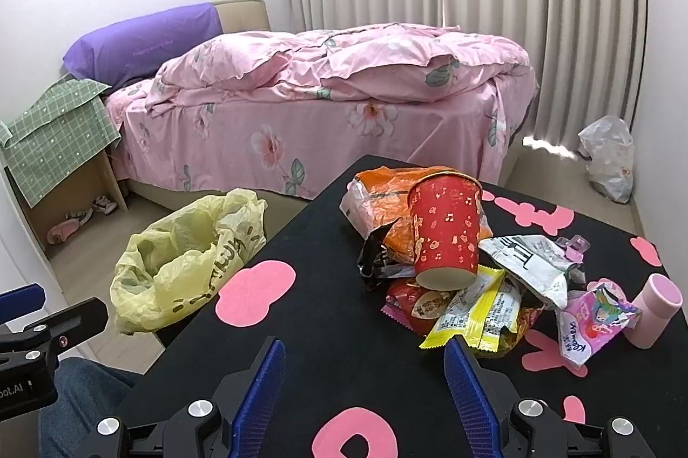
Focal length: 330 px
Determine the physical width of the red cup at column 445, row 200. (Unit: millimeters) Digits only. 53
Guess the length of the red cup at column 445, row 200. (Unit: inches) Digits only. 4.0
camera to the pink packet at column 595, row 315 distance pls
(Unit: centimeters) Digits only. 26.9
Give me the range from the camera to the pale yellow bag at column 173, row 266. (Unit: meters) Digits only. 0.299
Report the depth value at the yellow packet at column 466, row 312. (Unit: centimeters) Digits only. 24.4
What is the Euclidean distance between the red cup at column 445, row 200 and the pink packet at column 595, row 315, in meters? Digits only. 0.192
